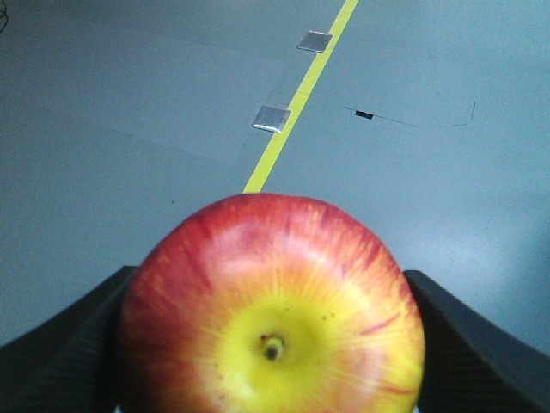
Tell me how far into the scene the surface at (54, 73) sits, measured from the camera. Roughly is fine. -> 1.8 m
Find the distance between the surface at (23, 118) and the camera. Roughly is fine. -> 1.7 m
Is the surface at (343, 255) nearer to the camera than the surface at (236, 55), or the other way round? -> the surface at (343, 255)
Check which of the surface at (65, 94) and the surface at (369, 369) is farther from the camera. -> the surface at (65, 94)
What distance is the surface at (411, 364) from the camera at? Roughly is fine. -> 0.1 m
Next, the distance between the surface at (23, 118) and the surface at (236, 55). Roughly is fine. -> 0.9 m
